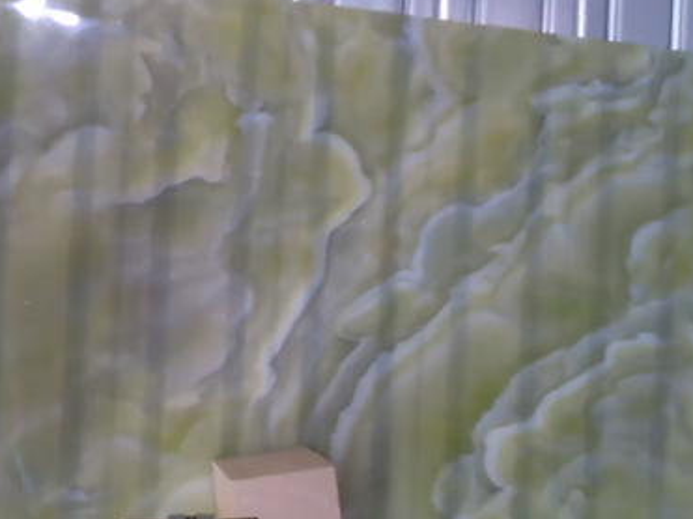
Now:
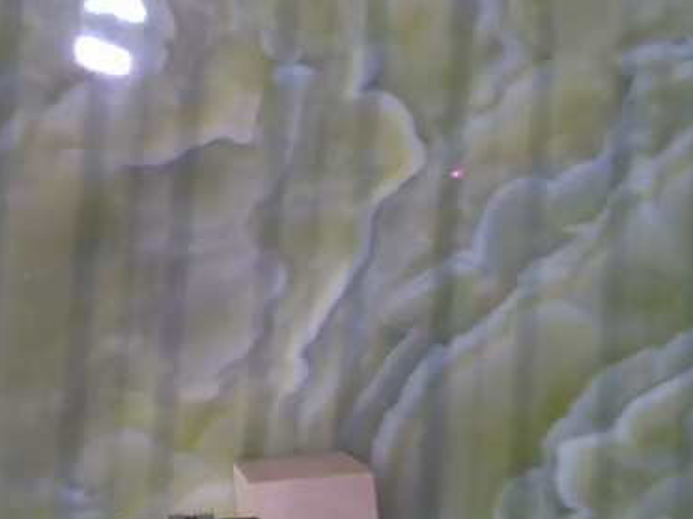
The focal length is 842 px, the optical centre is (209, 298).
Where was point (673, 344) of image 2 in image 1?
[580, 344]
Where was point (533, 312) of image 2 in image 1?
[463, 321]
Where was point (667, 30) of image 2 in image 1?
[575, 74]
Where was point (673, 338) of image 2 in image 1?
[580, 339]
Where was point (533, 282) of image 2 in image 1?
[462, 296]
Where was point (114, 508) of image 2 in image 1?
[109, 507]
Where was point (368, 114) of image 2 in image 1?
[321, 154]
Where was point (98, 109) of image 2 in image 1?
[85, 155]
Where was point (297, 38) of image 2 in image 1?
[258, 88]
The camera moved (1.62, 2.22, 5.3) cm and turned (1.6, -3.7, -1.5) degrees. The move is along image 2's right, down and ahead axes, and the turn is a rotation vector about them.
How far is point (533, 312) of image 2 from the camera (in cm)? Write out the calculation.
In image 1: (463, 321)
Lens distortion: small
Corrected for the turn = (463, 321) rotated by (-1.6, 3.7, 1.5) degrees = (523, 353)
Shift in y = 353 - 312 = 41 px
Pixels from centre = 353 - 298 = 55 px
Depth = (focal length × move down - pixels from centre × move ahead) / shift = (842 × 2.22 - 55 × 5.3) / 41 = (1869.24 - 291.5) / 41 = 1577.74 / 41 = 38.5 cm
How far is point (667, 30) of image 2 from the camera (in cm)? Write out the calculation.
In image 1: (575, 74)
Lens distortion: small
Corrected for the turn = (575, 74) rotated by (-1.6, 3.7, 1.5) degrees = (644, 103)
Shift in y = 103 - 30 = 73 px
Pixels from centre = 103 - 298 = -195 px
Depth = (focal length × move down - pixels from centre × move ahead) / shift = (842 × 2.22 - (-195) × 5.3) / 73 = (1869.24 - (-1033.5)) / 73 = 2902.74 / 73 = 39.8 cm
